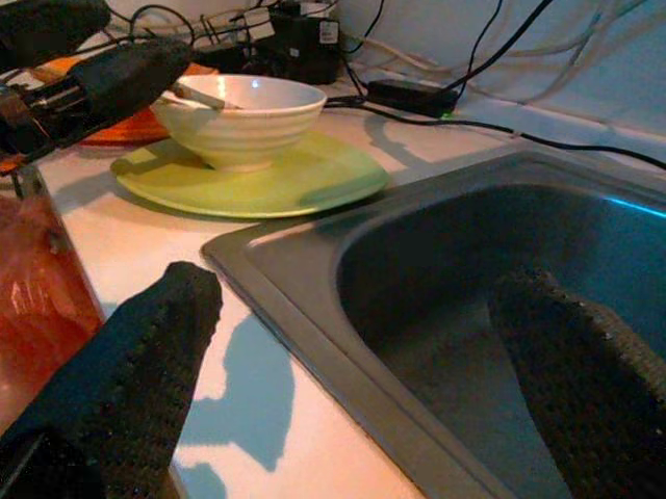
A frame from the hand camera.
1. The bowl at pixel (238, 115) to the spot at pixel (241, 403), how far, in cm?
That's roughly 20.8 cm.
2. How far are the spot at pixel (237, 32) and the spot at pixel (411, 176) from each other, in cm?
It's about 56.3 cm.
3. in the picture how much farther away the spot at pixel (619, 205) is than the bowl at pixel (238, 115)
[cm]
The spot at pixel (619, 205) is farther by 9.7 cm.
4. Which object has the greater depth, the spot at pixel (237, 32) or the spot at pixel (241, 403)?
Probably the spot at pixel (237, 32).
